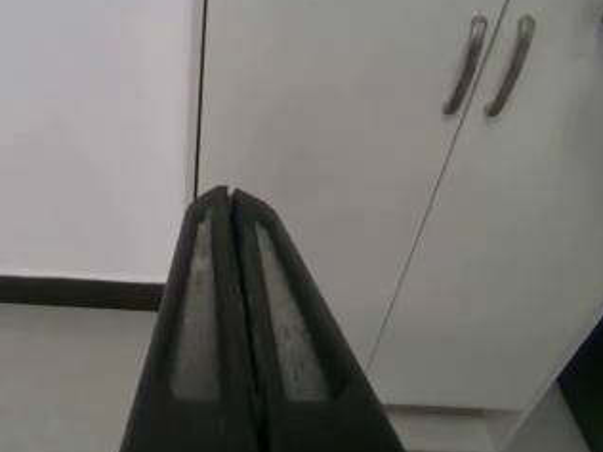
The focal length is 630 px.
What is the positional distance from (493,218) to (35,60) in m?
0.542

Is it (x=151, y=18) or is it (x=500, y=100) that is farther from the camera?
(x=151, y=18)

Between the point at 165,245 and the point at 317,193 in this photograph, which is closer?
the point at 317,193

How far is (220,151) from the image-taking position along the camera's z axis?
53.6 centimetres

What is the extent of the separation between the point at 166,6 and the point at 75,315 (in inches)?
21.03

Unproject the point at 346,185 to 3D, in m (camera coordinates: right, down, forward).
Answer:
(0.037, -0.036, 0.587)

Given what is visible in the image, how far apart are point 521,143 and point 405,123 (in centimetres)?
10.6

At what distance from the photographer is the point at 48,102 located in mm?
765

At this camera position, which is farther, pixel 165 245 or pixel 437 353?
pixel 165 245

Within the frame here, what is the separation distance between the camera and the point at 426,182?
59.8cm

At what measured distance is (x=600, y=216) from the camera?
25.39 inches

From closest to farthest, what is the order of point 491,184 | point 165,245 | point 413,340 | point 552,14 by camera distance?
1. point 552,14
2. point 491,184
3. point 413,340
4. point 165,245

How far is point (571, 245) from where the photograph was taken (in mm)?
668

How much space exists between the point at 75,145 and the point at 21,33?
165 mm

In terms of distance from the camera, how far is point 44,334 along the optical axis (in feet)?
3.128

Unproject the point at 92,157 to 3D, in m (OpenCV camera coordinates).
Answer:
(-0.284, -0.094, 0.828)

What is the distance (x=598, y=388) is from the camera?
95.7cm

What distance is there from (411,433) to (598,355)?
278 mm

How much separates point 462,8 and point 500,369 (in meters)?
0.468

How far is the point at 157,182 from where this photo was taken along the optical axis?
86.8cm

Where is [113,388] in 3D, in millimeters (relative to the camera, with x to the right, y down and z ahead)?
(-282, 245, 913)

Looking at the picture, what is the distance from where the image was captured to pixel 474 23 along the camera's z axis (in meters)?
0.498

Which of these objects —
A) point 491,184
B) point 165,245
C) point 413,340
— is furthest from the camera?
point 165,245
